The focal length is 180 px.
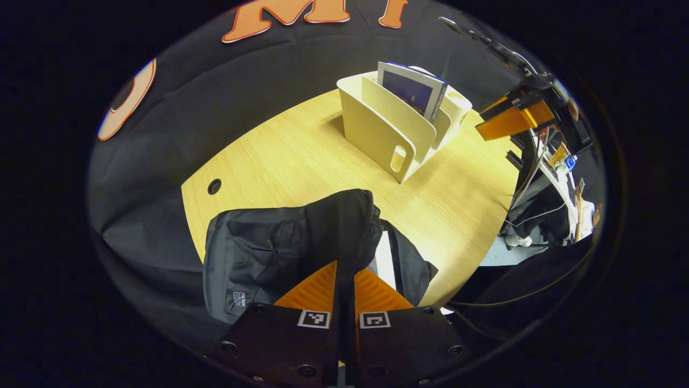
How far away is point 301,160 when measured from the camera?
1.494ft

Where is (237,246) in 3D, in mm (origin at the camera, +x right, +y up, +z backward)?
(-217, -116, -291)

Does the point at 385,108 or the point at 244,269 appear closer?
the point at 244,269

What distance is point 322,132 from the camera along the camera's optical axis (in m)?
0.500

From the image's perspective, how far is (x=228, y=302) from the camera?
8.59 inches

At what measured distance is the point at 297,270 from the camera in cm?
28.1

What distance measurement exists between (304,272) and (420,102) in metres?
0.462

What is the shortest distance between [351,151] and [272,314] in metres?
0.458

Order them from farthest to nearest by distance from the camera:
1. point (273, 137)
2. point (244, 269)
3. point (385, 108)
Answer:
point (273, 137) > point (385, 108) > point (244, 269)

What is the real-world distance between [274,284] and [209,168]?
498 millimetres

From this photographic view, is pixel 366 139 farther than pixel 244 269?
Yes

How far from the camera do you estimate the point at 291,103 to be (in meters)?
0.536

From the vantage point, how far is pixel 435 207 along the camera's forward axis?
38.1cm

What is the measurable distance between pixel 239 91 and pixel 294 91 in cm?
21.0

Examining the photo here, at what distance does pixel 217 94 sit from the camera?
0.299 meters

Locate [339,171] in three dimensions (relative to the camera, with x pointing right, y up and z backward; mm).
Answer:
(-8, 73, -435)

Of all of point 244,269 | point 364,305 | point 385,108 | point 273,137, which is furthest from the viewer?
point 273,137

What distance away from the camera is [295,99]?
0.530 metres

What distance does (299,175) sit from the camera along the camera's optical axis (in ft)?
1.422

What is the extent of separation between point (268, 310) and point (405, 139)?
12.82 inches

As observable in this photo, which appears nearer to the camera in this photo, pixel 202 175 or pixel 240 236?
pixel 240 236

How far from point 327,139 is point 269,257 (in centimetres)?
39.3

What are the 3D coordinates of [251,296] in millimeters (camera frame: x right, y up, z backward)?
(-175, -216, -242)
